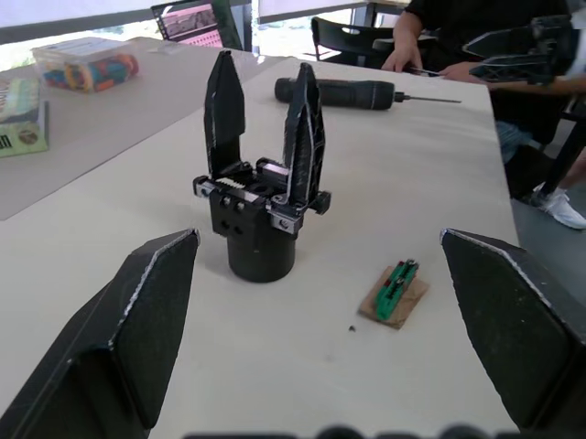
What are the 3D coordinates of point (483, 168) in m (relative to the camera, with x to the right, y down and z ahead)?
(0.208, -0.055, 0.385)

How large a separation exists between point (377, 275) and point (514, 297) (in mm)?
188

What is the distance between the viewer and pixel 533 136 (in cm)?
95.5

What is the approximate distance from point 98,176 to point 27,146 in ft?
0.29

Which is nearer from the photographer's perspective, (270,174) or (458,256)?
(458,256)

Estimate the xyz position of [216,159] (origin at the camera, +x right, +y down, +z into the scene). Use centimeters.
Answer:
(-4.6, -3.6, 21.9)

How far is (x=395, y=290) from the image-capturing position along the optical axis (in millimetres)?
227

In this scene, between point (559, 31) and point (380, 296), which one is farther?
point (559, 31)

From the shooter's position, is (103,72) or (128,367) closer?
(128,367)

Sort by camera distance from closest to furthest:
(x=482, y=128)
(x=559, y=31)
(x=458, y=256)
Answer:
(x=458, y=256) < (x=559, y=31) < (x=482, y=128)

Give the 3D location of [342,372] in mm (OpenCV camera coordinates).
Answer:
(28, 85, 198)

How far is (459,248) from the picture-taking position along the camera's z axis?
0.300 ft

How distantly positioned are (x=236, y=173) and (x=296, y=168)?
2.02 inches

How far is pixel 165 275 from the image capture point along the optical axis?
0.08 m

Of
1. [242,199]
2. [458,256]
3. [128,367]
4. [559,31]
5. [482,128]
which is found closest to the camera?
[128,367]

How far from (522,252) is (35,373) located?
93 millimetres

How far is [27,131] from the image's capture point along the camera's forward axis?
1.221ft

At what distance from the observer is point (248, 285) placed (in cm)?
24.6

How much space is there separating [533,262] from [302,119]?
130mm

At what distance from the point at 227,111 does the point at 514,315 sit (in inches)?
7.02

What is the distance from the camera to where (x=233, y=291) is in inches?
9.51

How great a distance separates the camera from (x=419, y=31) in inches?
38.88

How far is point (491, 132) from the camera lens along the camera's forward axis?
468mm
